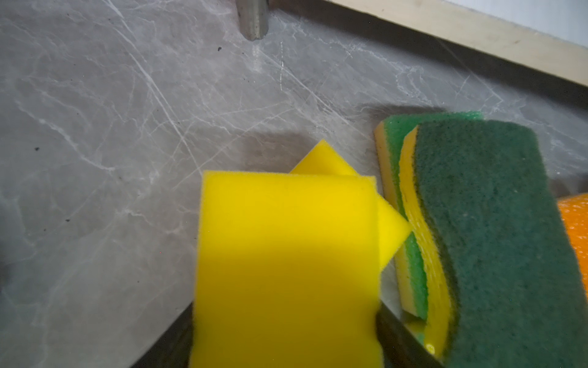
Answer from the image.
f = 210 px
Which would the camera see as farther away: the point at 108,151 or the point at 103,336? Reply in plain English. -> Ranking the point at 108,151 and the point at 103,336 by depth, the farther comes out as the point at 108,151.
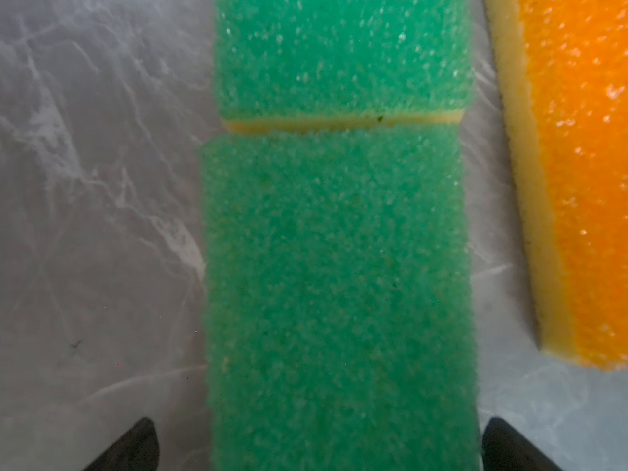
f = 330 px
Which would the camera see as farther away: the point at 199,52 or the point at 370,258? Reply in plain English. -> Ranking the point at 199,52 and the point at 370,258 by depth, the farther comes out as the point at 199,52.
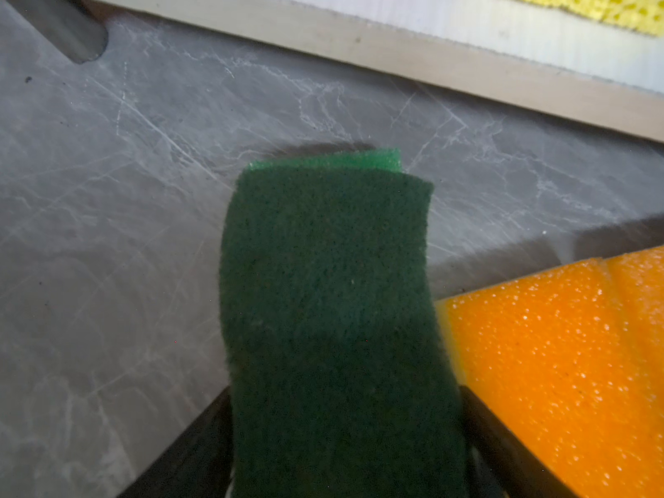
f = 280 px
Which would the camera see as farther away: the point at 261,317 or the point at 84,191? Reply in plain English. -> Ranking the point at 261,317 and the point at 84,191 by depth, the farther comes out as the point at 84,191.
